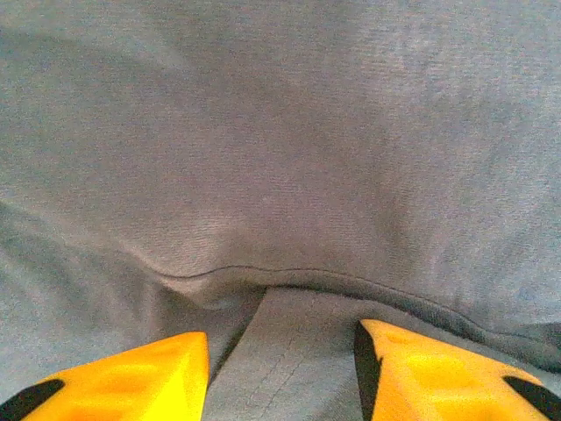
distance from the surface at (275, 140) to the surface at (410, 239) ... 1.8 inches.
further back: the surface at (410, 239) or the surface at (77, 383) ... The surface at (410, 239).
the surface at (275, 140) distance from lens ... 3.5 inches.
distance from the surface at (416, 187) to the surface at (257, 211) ... 1.7 inches.
measured depth of the surface at (257, 211) ... 3.6 inches.
